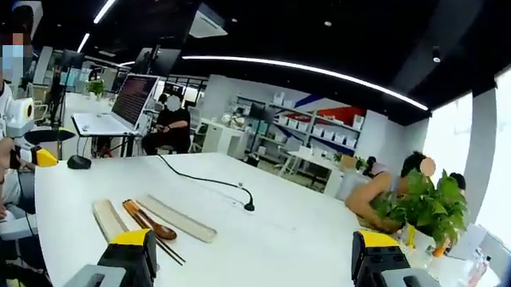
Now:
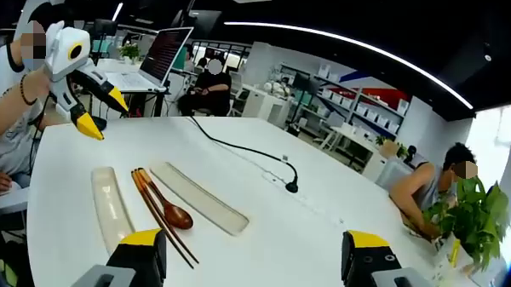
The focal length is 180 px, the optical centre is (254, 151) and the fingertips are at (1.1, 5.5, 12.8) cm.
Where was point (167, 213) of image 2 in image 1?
[156, 230]
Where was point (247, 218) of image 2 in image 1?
[215, 230]
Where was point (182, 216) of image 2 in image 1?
[168, 231]
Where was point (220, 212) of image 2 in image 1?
[194, 227]
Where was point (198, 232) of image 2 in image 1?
[180, 242]
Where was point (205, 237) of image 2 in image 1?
[187, 245]
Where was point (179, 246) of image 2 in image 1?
[168, 251]
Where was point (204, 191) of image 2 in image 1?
[180, 213]
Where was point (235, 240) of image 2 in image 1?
[209, 245]
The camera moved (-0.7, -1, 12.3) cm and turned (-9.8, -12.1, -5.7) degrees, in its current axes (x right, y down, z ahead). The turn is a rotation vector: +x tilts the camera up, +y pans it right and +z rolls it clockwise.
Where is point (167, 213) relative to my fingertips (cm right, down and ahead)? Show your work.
Same point in image 1: (156, 230)
Lens distortion: too large to triangulate
Depth by eye: about 25.4 cm
Right of the camera: about -14.1 cm
Down from the camera: about 10.0 cm
From the fingertips = (right, down, depth) - fingertips = (-14.1, 10.0, 25.4) - (1.1, 5.5, 12.8) = (-15.2, 4.5, 12.6) cm
Between the fingers? no
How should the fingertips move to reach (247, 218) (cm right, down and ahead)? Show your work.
Same point in image 1: (215, 230)
Lens distortion: too large to triangulate
Depth by eye: about 32.5 cm
Right of the camera: about -1.4 cm
Down from the camera: about 12.7 cm
From the fingertips = (right, down, depth) - fingertips = (-1.4, 12.7, 32.5) - (1.1, 5.5, 12.8) = (-2.5, 7.2, 19.7) cm
Between the fingers? no
